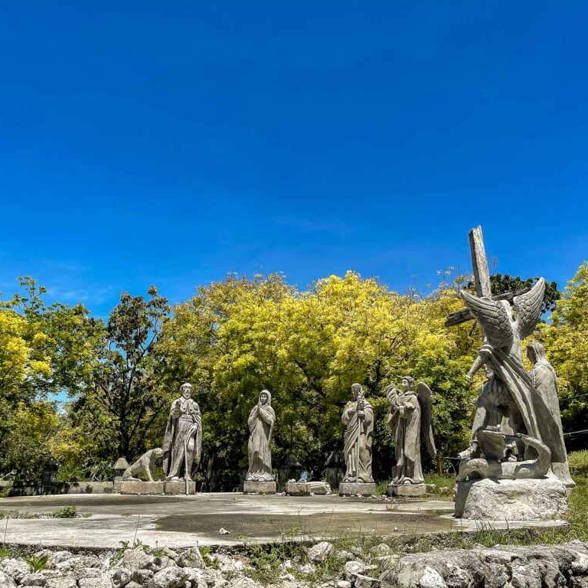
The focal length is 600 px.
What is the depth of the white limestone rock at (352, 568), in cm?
441.0
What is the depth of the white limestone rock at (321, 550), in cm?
464.1
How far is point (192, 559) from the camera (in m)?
4.262
